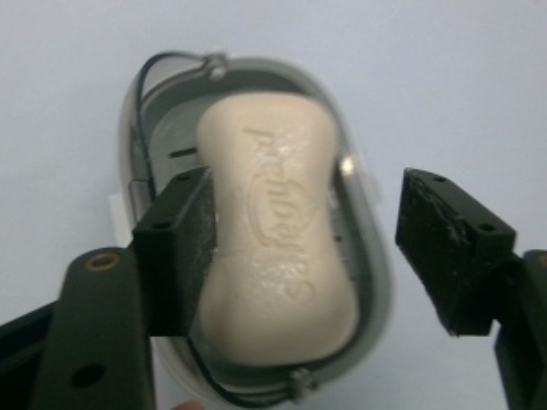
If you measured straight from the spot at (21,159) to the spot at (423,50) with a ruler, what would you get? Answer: approx 211 mm
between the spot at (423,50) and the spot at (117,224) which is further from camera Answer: The more distant is the spot at (423,50).
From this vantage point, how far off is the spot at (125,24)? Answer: Roughly 190 mm.
